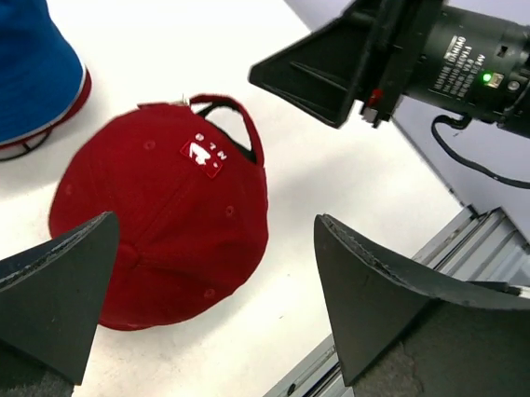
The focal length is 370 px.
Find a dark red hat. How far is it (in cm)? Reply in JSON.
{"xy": [185, 189], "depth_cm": 24.4}
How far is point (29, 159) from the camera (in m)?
0.474
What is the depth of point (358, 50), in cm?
21.9
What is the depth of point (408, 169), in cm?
66.5
